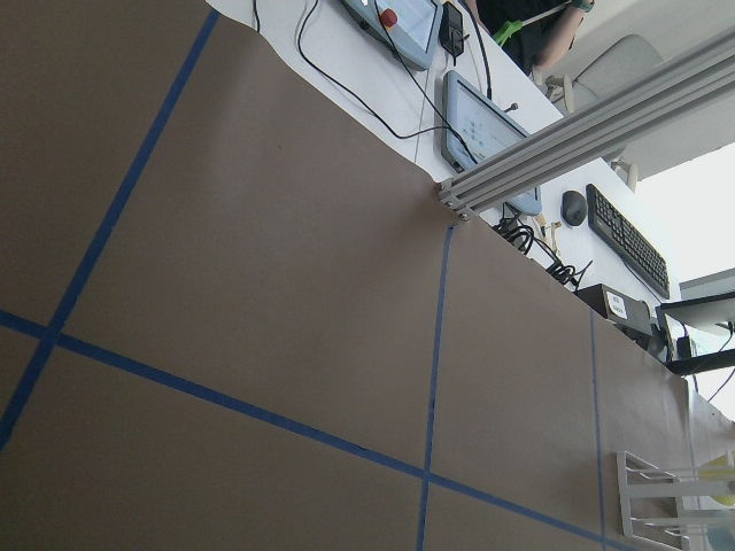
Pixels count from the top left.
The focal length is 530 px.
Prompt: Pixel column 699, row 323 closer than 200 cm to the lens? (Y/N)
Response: Y

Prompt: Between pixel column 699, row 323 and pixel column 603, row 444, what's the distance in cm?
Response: 54.7

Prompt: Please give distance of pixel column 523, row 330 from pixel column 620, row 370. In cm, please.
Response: 31.8

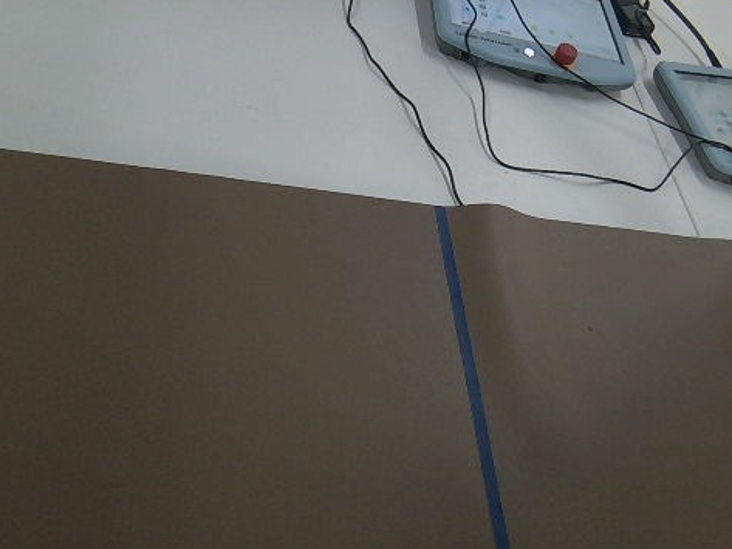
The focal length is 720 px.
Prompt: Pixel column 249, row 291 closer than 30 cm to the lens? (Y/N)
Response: N

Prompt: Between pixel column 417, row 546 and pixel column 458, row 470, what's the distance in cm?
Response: 6.1

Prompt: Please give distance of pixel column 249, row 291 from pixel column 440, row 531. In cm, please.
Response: 21.0

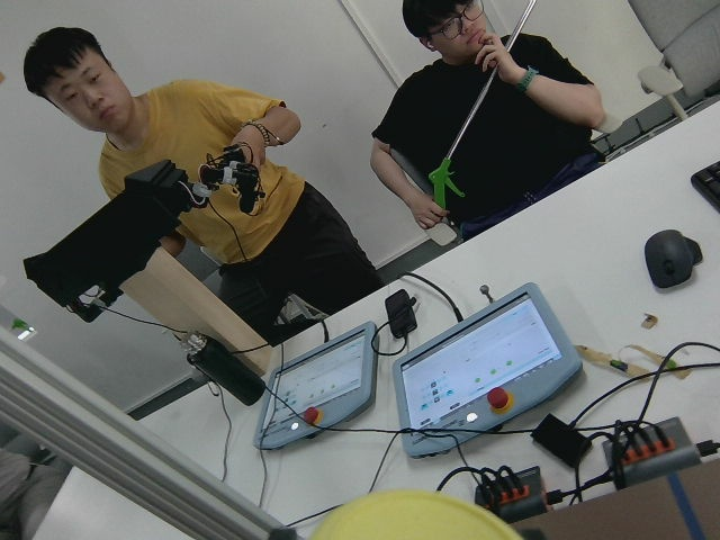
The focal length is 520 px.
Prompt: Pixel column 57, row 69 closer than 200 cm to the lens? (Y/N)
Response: Y

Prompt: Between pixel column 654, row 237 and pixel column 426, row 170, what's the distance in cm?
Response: 85.9

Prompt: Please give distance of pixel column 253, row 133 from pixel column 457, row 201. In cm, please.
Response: 60.1

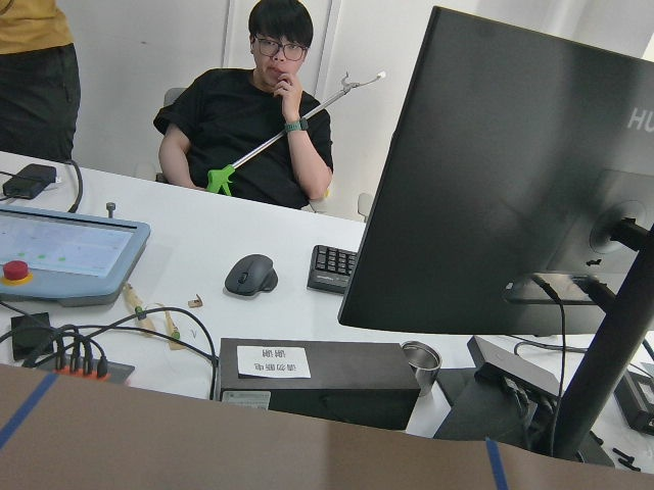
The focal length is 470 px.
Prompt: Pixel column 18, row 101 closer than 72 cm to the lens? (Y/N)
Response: N

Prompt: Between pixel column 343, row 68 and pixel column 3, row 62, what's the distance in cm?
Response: 128.8

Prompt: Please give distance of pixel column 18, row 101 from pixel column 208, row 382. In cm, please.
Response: 115.5

